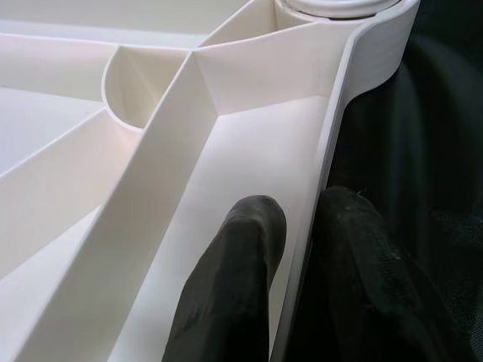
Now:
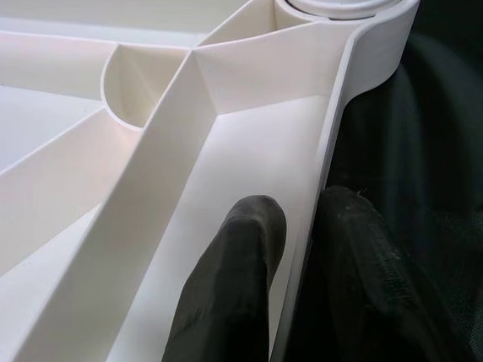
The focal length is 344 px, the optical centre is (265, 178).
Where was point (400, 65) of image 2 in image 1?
[401, 65]
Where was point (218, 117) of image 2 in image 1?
[219, 118]
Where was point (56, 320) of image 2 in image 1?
[59, 318]
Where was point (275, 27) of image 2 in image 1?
[276, 27]
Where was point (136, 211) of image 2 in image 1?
[138, 211]
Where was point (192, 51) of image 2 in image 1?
[193, 53]
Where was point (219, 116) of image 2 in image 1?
[220, 116]
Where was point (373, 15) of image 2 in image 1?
[373, 15]
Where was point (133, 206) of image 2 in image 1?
[136, 206]
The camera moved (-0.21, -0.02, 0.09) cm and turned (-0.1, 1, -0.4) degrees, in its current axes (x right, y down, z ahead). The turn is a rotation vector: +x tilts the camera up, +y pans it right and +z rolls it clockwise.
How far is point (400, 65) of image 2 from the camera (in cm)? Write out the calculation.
Same point in image 1: (401, 65)
Lens distortion: small
With the camera's turn undone = (401, 65) rotated by (0.1, -1, 0.4) degrees = (395, 66)
Parallax in x = 395 - 400 = -5 px, too small to triangulate
Depth ≈ 15.8 cm
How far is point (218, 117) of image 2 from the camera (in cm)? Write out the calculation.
Same point in image 1: (219, 118)
Lens distortion: small
With the camera's turn undone = (219, 118) rotated by (0.1, -1, 0.4) degrees = (213, 117)
Parallax in x = 213 - 218 = -5 px, too small to triangulate
Depth ≈ 16.8 cm
